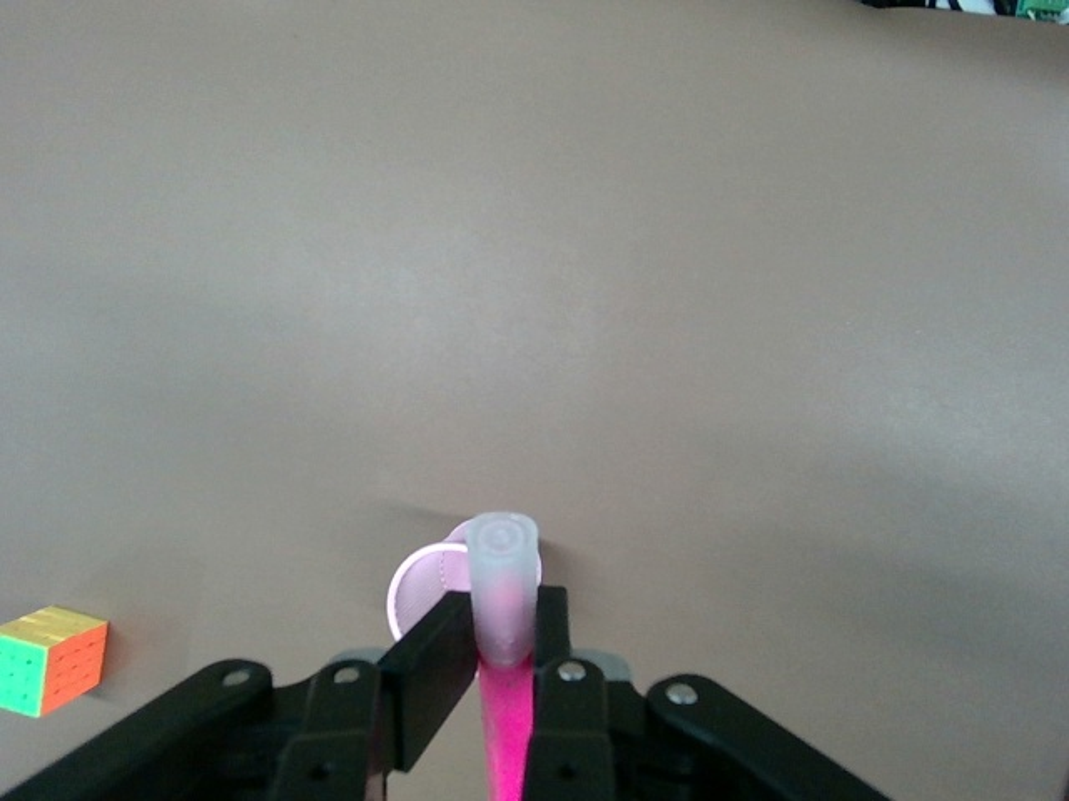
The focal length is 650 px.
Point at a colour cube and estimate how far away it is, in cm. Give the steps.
Location: (52, 659)
Edge pixels: (54, 606), (54, 710)
Apparent span = 710 - 606 = 104 px
Real span ≈ 8.7 cm
Depth = focal length · real span / apparent span = 650 · 8.7 / 104 = 54.4 cm
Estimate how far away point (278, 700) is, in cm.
11.0
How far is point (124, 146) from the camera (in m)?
0.548
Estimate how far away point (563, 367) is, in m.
0.494
